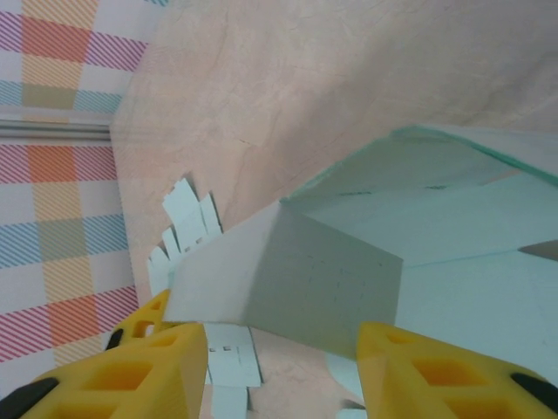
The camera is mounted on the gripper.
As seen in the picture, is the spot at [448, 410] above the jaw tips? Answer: no
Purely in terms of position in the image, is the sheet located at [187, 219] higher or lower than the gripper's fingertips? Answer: higher
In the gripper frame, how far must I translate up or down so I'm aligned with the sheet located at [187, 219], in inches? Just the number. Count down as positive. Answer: +6.1
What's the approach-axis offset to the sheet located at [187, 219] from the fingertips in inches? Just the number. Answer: 14.4
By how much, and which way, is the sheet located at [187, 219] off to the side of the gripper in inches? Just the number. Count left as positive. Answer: +5.0
